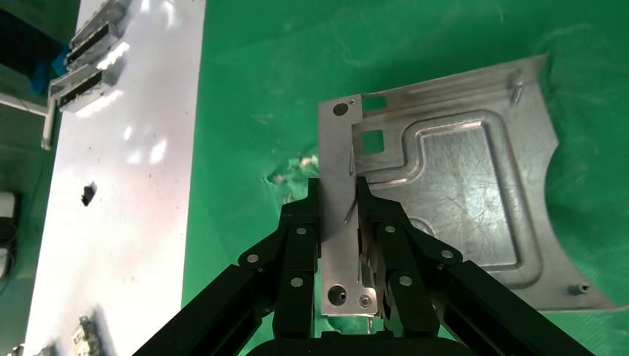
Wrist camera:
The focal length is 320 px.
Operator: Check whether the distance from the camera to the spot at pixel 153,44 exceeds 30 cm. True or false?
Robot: true
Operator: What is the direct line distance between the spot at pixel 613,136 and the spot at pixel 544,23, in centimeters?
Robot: 8.6
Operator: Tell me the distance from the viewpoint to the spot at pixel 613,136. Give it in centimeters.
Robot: 18.6
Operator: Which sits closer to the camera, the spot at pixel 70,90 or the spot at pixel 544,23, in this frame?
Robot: spot at pixel 544,23
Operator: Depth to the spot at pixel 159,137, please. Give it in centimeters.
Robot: 45.6
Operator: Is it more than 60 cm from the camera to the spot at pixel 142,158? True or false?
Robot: false
